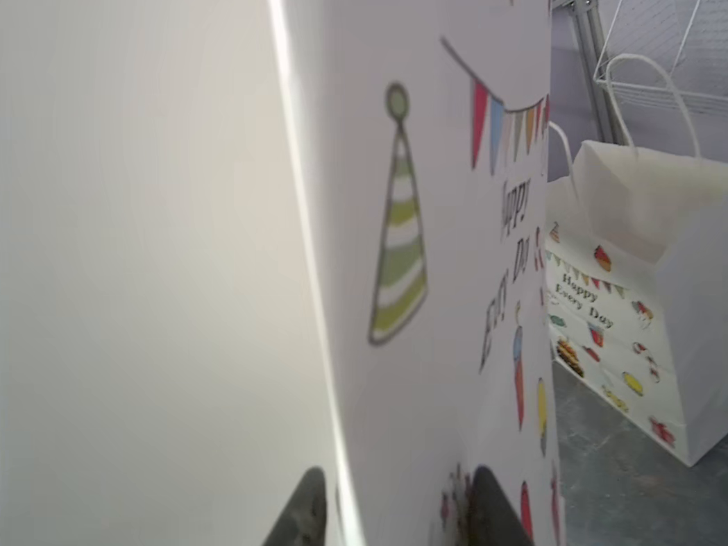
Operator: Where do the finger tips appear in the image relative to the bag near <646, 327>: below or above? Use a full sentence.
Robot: In the image, the finger tips are below the bag near <646, 327>.
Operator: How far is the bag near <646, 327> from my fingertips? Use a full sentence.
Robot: The gap between the jaw tips and the bag near <646, 327> is about 41.4 centimetres.
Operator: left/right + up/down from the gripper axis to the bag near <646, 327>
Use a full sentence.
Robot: The in-plane displacement from the gripper axis to the bag near <646, 327> amounts to 23.3 centimetres to the right and 17.9 centimetres down.
